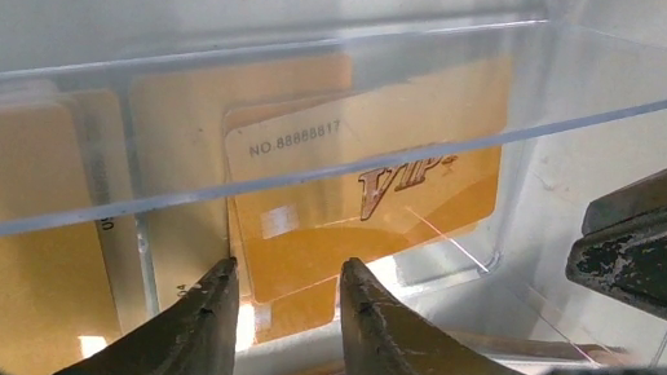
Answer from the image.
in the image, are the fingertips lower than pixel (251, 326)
No.
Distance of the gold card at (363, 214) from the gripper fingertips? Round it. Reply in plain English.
Right now, the gold card at (363, 214) is 0.03 metres from the gripper tips.
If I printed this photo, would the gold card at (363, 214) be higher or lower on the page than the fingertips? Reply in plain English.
In the photo, the gold card at (363, 214) appears higher than the fingertips.
